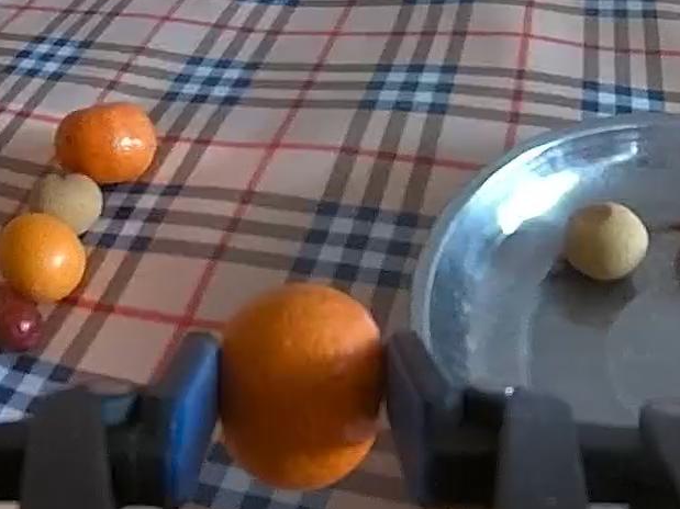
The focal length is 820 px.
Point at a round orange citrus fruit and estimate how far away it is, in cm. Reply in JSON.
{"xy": [300, 385], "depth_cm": 13.3}
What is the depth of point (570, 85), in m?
0.370
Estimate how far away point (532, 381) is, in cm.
25.5
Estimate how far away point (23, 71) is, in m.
0.429
